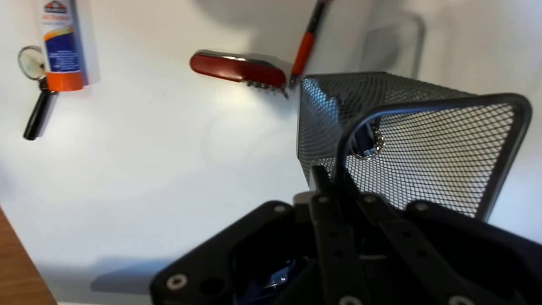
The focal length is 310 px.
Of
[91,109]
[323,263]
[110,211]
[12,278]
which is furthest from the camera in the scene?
[12,278]

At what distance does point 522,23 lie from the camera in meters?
0.291

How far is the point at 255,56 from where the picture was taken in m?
0.297

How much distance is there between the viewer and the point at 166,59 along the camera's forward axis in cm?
29.8

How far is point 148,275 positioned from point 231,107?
0.250 metres

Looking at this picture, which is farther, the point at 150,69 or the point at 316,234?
the point at 150,69

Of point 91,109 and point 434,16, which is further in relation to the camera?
point 91,109

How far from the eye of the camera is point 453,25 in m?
0.291

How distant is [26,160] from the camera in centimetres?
33.7

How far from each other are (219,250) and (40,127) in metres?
0.317

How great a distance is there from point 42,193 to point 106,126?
0.390 ft

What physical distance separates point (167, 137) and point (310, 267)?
27.1 cm

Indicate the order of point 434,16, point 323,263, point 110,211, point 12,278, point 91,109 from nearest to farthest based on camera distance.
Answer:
point 323,263, point 434,16, point 91,109, point 110,211, point 12,278

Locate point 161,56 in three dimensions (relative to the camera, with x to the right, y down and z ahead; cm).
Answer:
(-10.6, -9.3, 29.7)

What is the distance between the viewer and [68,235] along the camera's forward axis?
0.375 metres

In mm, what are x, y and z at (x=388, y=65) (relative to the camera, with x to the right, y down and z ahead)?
(113, -86, 302)

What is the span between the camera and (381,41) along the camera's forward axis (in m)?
0.294

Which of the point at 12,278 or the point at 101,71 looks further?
the point at 12,278

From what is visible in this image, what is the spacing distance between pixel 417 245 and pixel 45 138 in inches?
14.56

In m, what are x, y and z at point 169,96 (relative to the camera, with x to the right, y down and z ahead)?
(-0.104, -0.058, 0.311)

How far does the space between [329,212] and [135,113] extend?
0.868 feet

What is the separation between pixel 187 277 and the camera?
87 millimetres

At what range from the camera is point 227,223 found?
36.7cm
